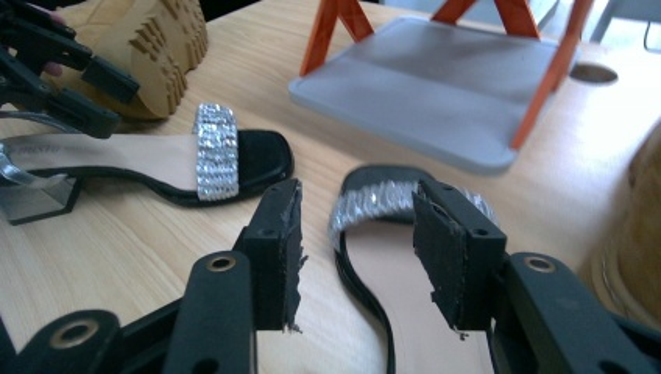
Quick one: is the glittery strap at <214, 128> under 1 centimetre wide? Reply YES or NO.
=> NO
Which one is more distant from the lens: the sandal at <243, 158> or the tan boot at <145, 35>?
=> tan boot
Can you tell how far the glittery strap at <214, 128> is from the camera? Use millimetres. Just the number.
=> 269
